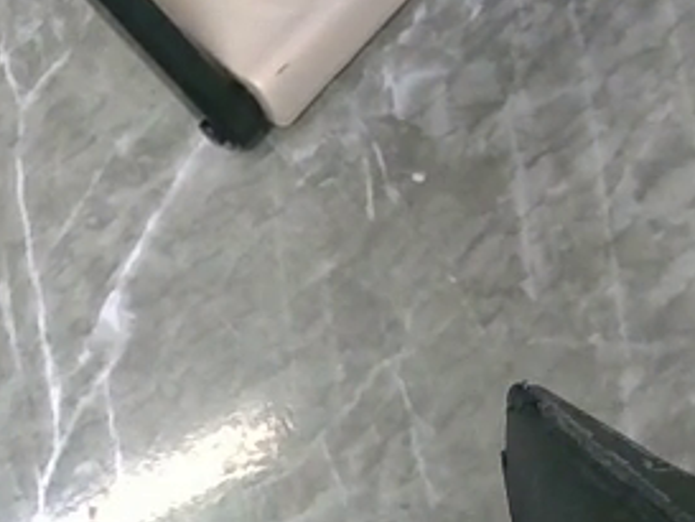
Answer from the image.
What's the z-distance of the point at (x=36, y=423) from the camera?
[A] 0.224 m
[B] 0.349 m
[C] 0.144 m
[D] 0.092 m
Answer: B
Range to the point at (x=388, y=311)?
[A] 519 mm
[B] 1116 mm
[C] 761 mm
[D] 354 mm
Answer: D
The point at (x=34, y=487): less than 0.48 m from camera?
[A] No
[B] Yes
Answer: B
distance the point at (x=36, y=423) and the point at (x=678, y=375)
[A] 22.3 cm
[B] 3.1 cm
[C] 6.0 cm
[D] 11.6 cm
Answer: A
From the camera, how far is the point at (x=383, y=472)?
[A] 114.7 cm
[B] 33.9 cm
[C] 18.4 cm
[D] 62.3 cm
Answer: B
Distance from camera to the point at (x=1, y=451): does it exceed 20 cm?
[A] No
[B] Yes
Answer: B
